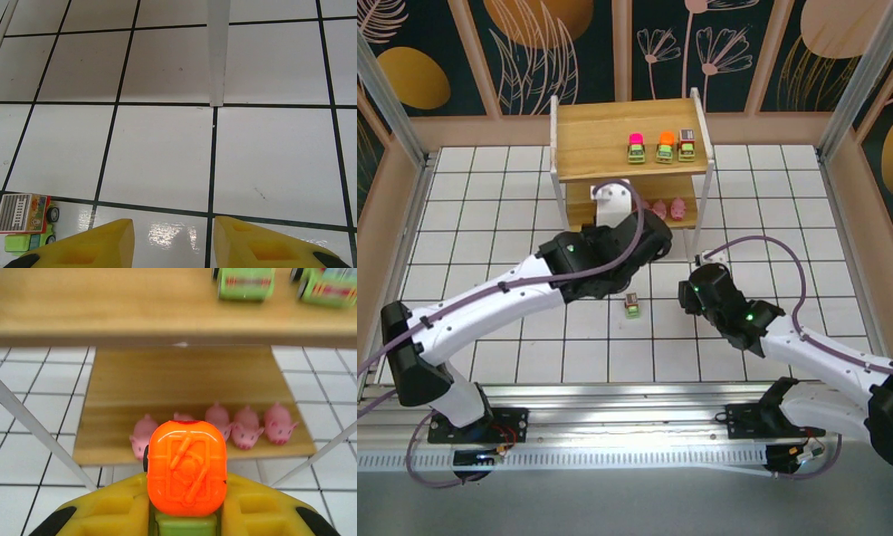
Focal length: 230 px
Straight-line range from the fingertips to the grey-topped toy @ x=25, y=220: 136mm.
